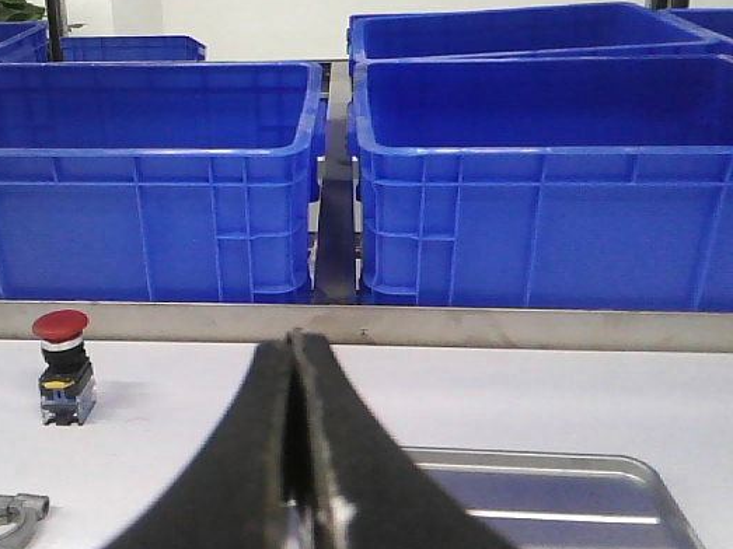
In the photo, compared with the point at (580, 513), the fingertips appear higher.
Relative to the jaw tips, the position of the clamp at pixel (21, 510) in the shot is lower.
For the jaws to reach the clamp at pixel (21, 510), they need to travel 0.154 m to the left, 0.238 m down and 0.216 m forward.
